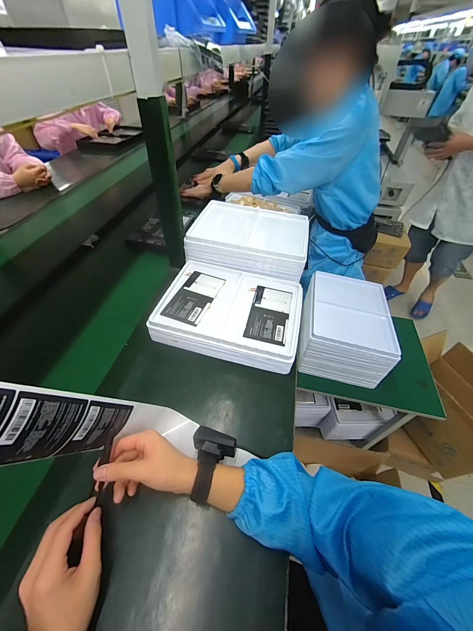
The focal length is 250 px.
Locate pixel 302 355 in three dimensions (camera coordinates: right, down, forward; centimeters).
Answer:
(20.2, 12.4, 76.4)

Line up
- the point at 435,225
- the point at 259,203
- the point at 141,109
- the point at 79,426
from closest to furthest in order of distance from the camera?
the point at 79,426 → the point at 141,109 → the point at 259,203 → the point at 435,225

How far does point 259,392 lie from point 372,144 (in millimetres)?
824

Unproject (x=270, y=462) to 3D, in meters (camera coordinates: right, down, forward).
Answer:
(0.052, 0.226, 0.382)

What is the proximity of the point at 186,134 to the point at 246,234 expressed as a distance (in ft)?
6.179

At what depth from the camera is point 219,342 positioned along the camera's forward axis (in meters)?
0.527

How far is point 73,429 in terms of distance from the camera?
0.295m

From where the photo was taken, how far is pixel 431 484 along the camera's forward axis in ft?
3.351

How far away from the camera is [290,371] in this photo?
0.542 m

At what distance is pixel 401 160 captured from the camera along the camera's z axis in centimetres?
154.4

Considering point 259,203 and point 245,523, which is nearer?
point 245,523

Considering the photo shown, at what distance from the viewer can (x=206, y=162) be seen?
150.0 centimetres

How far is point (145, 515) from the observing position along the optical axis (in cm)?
37.0

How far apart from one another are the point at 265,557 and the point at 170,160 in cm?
72.1

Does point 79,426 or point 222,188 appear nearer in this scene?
point 79,426

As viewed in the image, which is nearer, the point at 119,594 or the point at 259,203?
the point at 119,594

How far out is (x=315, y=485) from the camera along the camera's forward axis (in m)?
0.358

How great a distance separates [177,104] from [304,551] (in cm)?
258.3

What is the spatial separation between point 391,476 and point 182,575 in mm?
792

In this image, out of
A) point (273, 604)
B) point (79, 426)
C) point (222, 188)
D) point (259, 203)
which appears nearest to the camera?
point (79, 426)

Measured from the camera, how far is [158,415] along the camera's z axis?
43.4 cm

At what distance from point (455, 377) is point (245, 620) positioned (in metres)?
1.115

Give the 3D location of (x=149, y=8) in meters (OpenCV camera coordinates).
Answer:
(-0.136, -0.481, 0.388)
